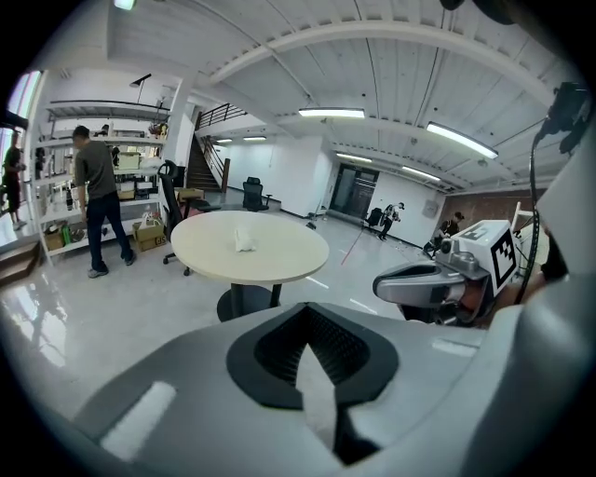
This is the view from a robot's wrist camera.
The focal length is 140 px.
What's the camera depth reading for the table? 67 centimeters, roughly.
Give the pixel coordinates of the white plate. The camera can't see the white plate from here.
